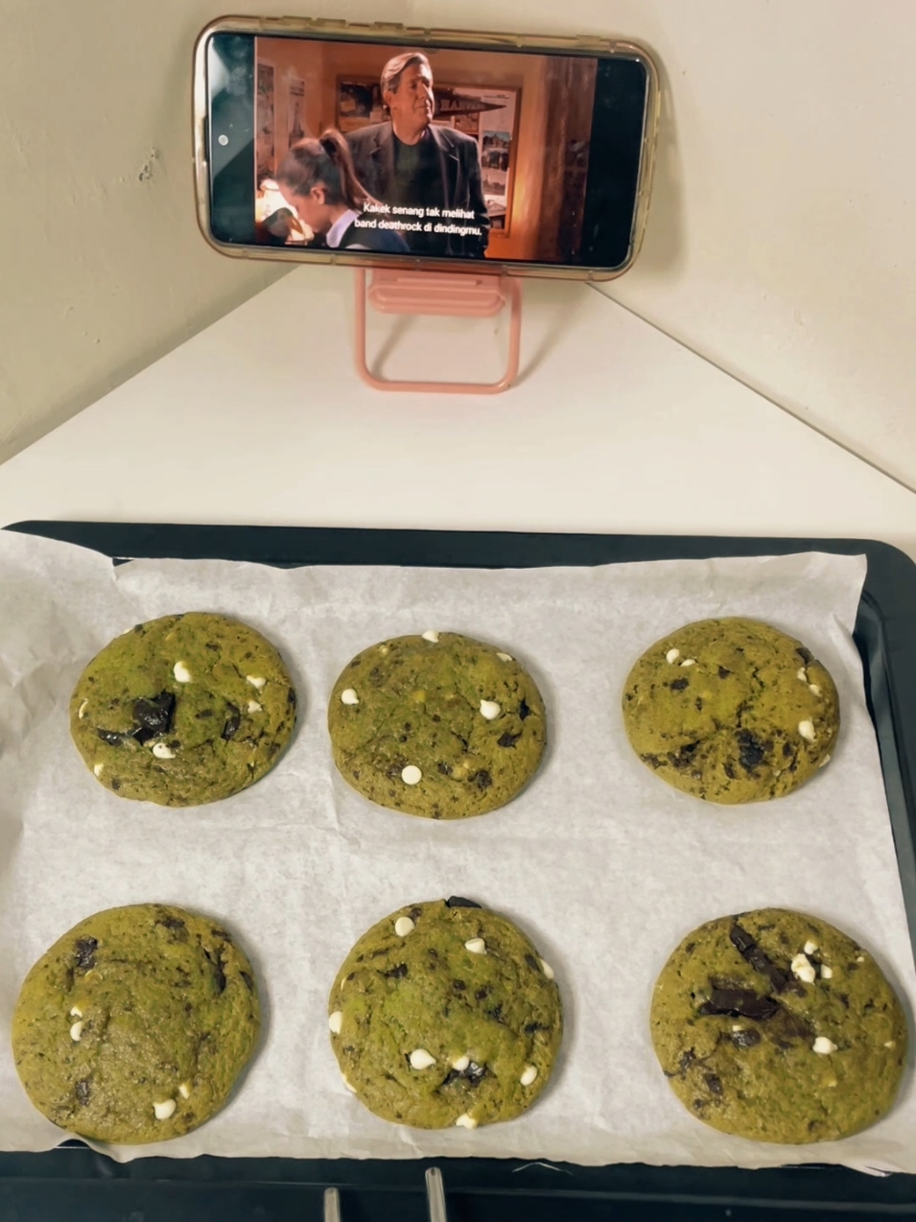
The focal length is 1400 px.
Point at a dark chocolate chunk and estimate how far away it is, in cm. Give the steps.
Location: (739, 1004)
Edges: (704, 1002), (778, 1007)
Span in the image = sqrt((778 - 704)^2 + (1007 - 1002)^2) = 74 px
Actual span: about 2.3 cm
Depth = focal length * actual span / span in the image = 1400 * 2.3 / 74 = 43.5 cm
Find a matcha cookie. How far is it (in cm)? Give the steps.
Location: (134, 1024)
Edges: (35, 1102), (237, 949)
Span in the image = sqrt((237 - 35)^2 + (1102 - 949)^2) = 253 px
Actual span: about 7.9 cm
Depth = focal length * actual span / span in the image = 1400 * 7.9 / 253 = 43.7 cm
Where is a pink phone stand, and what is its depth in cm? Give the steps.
Location: (438, 302)
Edges: (357, 308), (521, 324)
Span in the image = sqrt((521 - 357)^2 + (324 - 308)^2) = 165 px
Actual span: about 6.3 cm
Depth = focal length * actual span / span in the image = 1400 * 6.3 / 165 = 53.5 cm
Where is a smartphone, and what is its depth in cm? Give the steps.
Location: (421, 146)
Edges: (195, 130), (648, 164)
Span in the image = sqrt((648 - 195)^2 + (164 - 130)^2) = 454 px
Actual span: about 16.1 cm
Depth = focal length * actual span / span in the image = 1400 * 16.1 / 454 = 49.6 cm
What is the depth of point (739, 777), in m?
0.46
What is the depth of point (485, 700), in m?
0.48
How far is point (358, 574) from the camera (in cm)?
49.7
